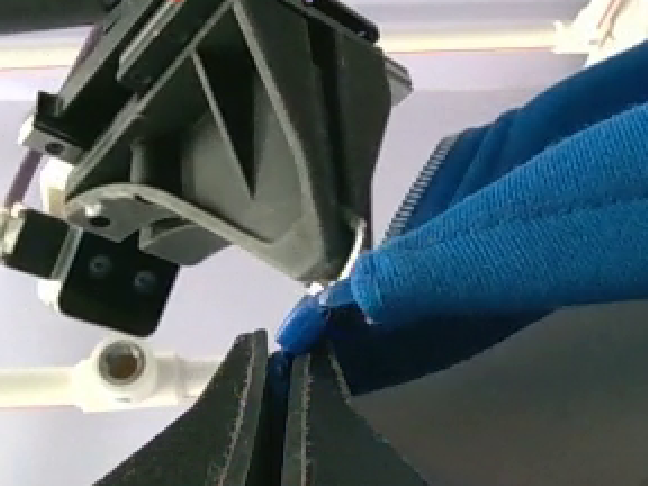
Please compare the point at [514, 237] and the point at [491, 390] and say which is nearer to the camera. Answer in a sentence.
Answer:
The point at [514, 237] is in front.
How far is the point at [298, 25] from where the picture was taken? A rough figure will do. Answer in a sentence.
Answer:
The depth is 23cm.
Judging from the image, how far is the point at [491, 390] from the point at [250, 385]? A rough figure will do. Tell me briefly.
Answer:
Just about 6cm.
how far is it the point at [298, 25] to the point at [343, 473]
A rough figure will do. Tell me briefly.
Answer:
~16cm
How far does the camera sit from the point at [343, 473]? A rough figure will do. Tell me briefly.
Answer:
About 9cm from the camera.
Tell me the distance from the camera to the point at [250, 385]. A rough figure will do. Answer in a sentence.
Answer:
The depth is 12cm.
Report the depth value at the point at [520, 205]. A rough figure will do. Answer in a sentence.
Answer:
The point at [520, 205] sits about 14cm away.
